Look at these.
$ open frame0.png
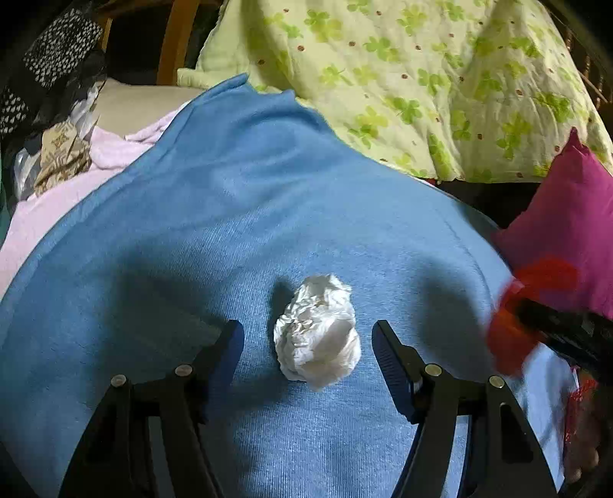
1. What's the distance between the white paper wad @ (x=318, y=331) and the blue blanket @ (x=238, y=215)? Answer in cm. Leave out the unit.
14.8
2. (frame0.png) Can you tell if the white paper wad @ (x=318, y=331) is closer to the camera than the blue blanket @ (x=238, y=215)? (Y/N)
Y.
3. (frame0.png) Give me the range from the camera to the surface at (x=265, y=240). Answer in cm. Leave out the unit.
20.2
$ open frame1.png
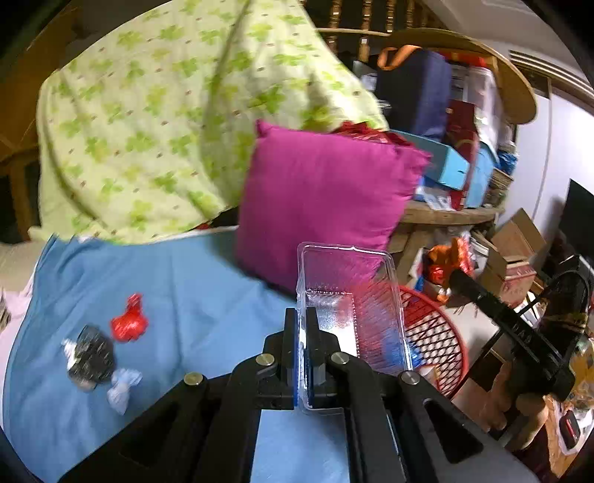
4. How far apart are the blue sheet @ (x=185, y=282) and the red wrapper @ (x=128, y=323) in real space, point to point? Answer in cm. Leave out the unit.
19.8
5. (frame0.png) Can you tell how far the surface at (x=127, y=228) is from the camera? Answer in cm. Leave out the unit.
16.7
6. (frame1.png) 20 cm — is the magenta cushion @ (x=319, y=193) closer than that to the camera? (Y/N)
N.
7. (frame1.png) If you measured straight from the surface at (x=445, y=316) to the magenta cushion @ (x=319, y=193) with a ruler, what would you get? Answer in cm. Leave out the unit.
32.4
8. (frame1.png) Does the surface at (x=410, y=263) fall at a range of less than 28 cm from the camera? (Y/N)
N.
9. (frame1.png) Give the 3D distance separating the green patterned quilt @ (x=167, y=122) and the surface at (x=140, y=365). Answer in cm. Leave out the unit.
89.6
